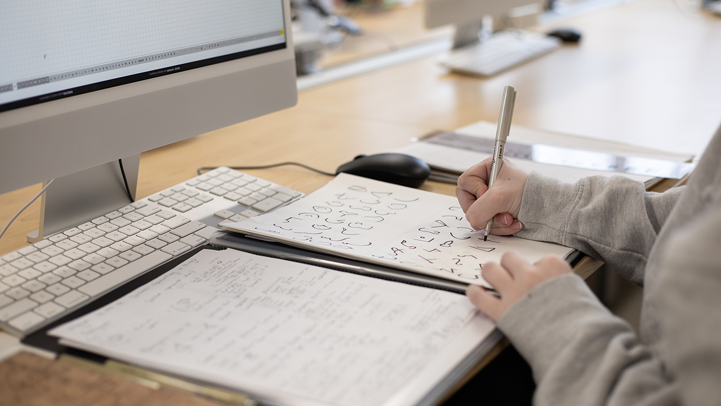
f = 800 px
**Question:** When you look at this photo, can you tell me which of the two, the gray sweatshirt sleeve at (x=597, y=217) or the black computer mouse at (x=388, y=168), is positioned farther away from the camera that took it?
A. the black computer mouse B. the gray sweatshirt sleeve
**Answer:** A

**Question:** How far from the camera would you say the monitor stand at (x=85, y=195) is?
A. 85.4 centimeters B. 132.1 centimeters
**Answer:** A

**Question:** For my lab report, what is the width of the mouse cable at (x=264, y=166)? Use centimetres.
**Answer:** 0.4 centimeters

**Question:** From the black computer mouse at (x=388, y=168), how far is the monitor stand at (x=85, y=195)?
A. 33.6 centimeters B. 55.2 centimeters
**Answer:** A

**Question:** What size is the black computer mouse at (x=388, y=168) along its longest edge?
A. 21.6 centimeters B. 10.6 centimeters C. 43.8 centimeters
**Answer:** B

**Question:** Quick one: depth of the mouse cable at (x=264, y=166)?
A. 105.2 centimeters B. 64.5 centimeters C. 39.5 centimeters
**Answer:** A

